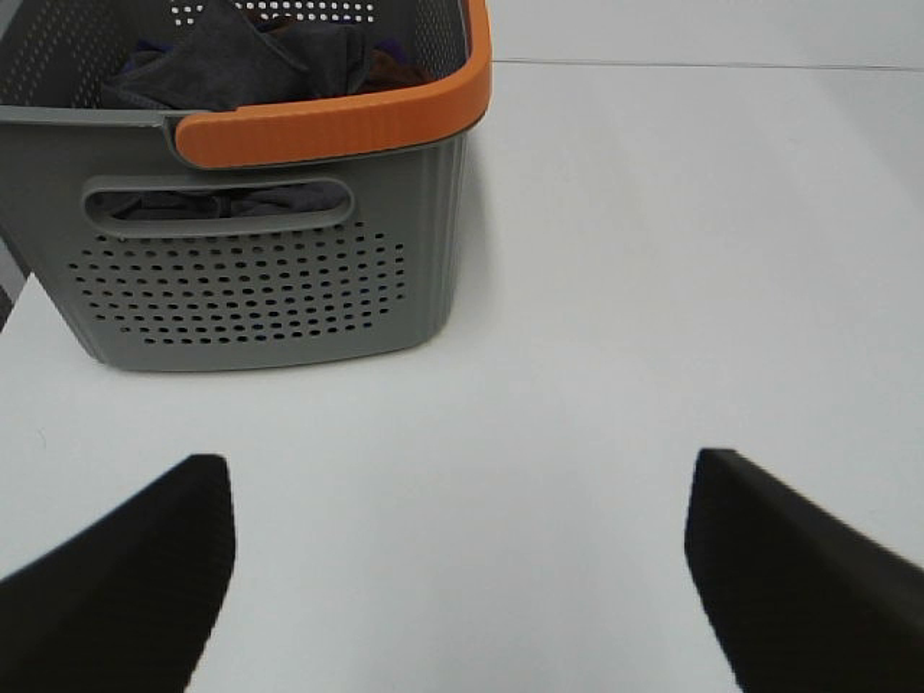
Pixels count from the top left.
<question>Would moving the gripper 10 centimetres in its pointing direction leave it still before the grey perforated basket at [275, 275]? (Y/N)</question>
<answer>Y</answer>
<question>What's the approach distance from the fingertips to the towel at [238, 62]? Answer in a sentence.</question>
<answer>The forward distance from the fingertips along the approach axis to the towel at [238, 62] is 40.3 centimetres.</answer>
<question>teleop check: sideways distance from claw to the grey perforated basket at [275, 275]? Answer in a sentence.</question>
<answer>For the fingers to line up with the grey perforated basket at [275, 275], the hand should shift 9.3 centimetres to the left.</answer>
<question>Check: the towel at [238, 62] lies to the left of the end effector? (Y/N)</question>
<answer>Y</answer>
